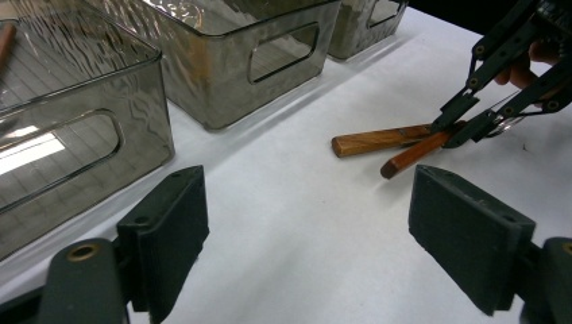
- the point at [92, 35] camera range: 194 mm
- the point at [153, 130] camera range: 172 mm
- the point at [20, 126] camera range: 114 mm
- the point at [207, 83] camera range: 194 mm
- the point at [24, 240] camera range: 145 mm
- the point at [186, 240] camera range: 83 mm
